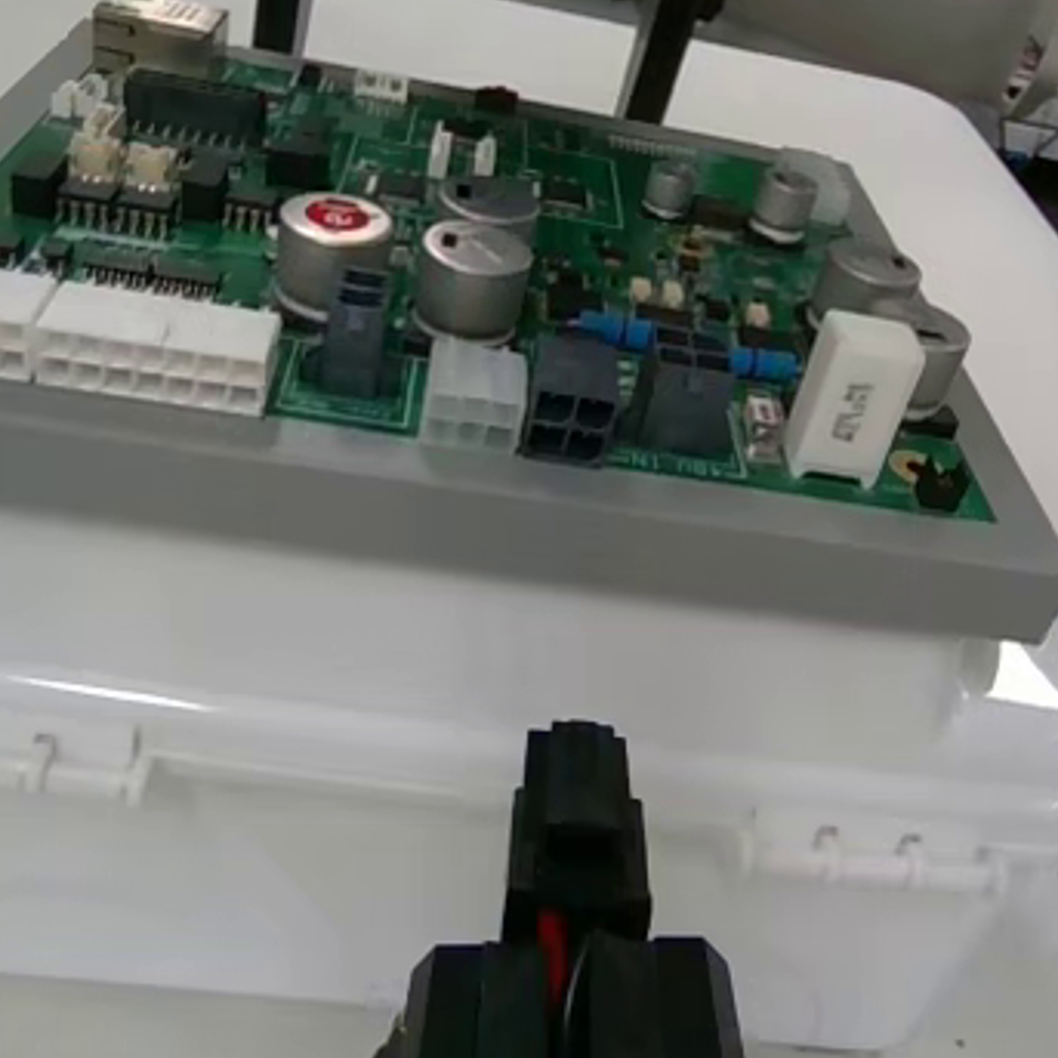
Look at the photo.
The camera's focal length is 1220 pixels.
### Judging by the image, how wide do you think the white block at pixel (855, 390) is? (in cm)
The white block at pixel (855, 390) is approximately 1.6 centimetres in width.

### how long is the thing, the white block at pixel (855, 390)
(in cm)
In real life, the white block at pixel (855, 390) is about 2.5 centimetres long.

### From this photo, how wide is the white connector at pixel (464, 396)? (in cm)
The width across the white connector at pixel (464, 396) works out to 1.4 centimetres.

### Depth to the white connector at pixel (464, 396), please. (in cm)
Looking through the camera, the white connector at pixel (464, 396) is about 17.2 centimetres away.

